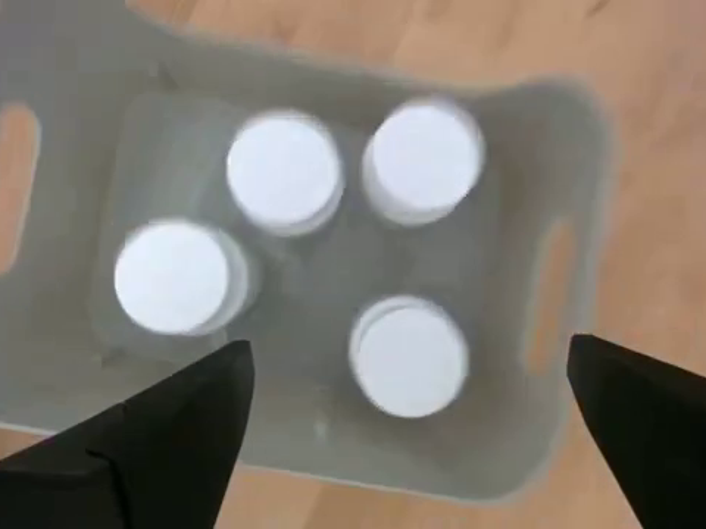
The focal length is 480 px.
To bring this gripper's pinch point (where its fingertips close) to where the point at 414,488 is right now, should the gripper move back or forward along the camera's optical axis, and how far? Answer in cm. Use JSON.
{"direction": "forward", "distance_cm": 3.2}

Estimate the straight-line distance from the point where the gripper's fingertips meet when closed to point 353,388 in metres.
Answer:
0.117

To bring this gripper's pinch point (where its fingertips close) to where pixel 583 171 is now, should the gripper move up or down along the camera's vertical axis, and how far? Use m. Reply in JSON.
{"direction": "up", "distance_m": 0.051}

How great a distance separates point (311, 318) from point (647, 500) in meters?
0.156

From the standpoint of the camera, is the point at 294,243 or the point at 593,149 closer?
the point at 593,149

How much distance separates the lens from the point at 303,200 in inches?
5.77

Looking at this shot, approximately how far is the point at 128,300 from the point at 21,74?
8.3 centimetres

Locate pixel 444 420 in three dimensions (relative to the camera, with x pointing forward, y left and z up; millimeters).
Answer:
(215, -42, -71)

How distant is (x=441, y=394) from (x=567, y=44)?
180 mm

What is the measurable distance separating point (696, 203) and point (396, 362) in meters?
0.183

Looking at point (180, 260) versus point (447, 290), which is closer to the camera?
point (180, 260)

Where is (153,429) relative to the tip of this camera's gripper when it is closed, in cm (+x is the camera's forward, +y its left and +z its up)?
(-4.2, 4.1, -0.3)

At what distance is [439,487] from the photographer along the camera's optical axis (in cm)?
14.2

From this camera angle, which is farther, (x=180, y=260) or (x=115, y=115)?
(x=115, y=115)

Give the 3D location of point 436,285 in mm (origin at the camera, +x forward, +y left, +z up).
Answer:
(220, -39, -10)

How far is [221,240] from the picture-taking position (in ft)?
0.490

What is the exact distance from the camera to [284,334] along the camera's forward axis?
0.716 ft

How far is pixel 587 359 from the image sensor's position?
3.80 inches

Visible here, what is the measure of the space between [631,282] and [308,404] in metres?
0.164

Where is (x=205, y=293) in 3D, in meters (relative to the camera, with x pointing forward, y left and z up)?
(0.144, 0.044, -0.009)

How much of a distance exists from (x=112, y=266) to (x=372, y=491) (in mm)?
157

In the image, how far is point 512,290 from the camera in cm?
22.1

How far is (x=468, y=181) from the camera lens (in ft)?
0.487

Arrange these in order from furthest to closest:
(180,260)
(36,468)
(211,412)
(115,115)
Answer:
(115,115) → (180,260) → (211,412) → (36,468)

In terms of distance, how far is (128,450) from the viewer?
62mm

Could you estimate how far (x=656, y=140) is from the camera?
224mm

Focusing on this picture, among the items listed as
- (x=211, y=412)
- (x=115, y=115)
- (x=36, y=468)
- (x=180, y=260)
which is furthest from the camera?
(x=115, y=115)
